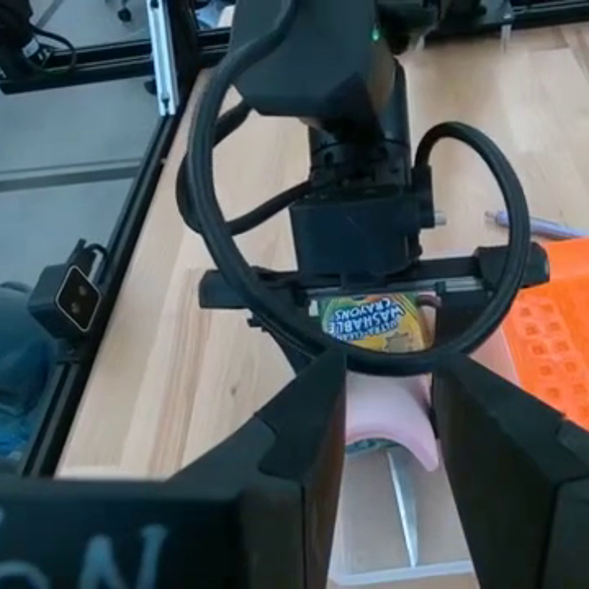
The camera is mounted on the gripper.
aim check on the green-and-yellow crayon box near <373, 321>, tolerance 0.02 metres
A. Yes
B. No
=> B
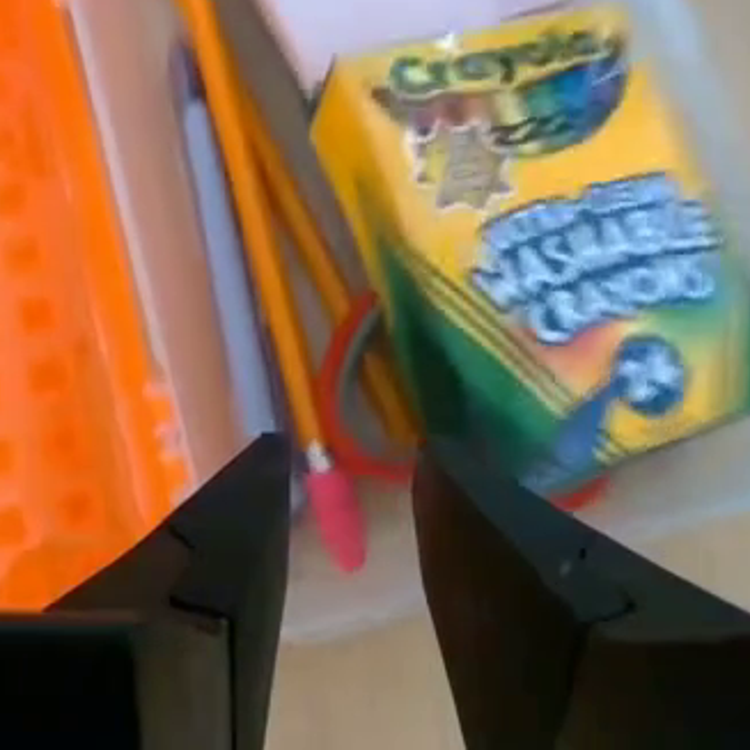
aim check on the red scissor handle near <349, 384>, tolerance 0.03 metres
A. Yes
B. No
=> A
